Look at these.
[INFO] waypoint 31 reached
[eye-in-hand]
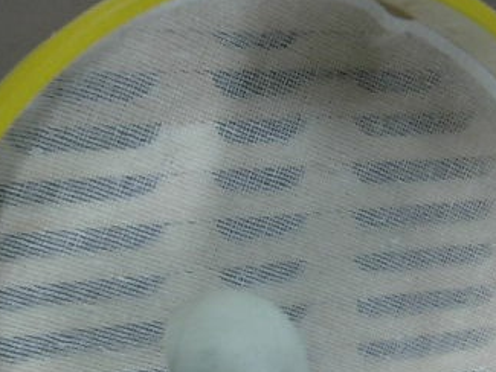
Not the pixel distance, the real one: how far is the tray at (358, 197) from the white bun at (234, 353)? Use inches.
about 3.4 inches
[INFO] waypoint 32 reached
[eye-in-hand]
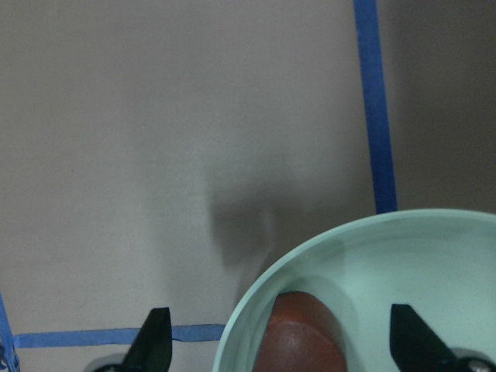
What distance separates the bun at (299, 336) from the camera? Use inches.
about 5.9 inches
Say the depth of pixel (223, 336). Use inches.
about 6.6 inches
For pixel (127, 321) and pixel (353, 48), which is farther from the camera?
pixel (127, 321)
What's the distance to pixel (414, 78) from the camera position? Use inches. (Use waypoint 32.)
about 6.4 inches
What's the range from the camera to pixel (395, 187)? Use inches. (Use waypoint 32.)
about 6.8 inches
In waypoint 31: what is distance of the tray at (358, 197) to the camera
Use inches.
about 9.3 inches
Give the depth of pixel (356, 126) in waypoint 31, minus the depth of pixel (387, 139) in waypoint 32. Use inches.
2.4 inches
